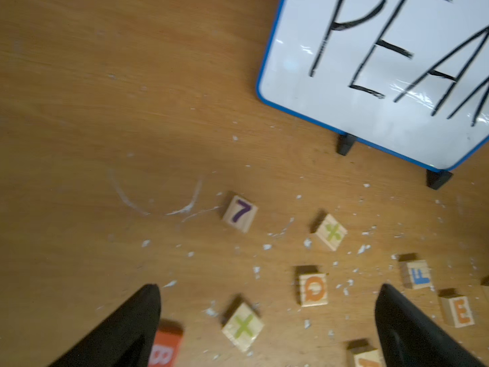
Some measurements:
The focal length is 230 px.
(1) Would a rightward motion of the gripper carry it toward the blue-framed whiteboard reading PEAR?
Solution: Yes.
(2) so is the orange-lettered block at x=164, y=352 within 4 in of the fingertips in a straight line or what?
Solution: No.
(3) If someone slid the orange-lettered block at x=164, y=352 over to the blue-framed whiteboard reading PEAR, would it travel up or down in the frame?
Solution: Up.
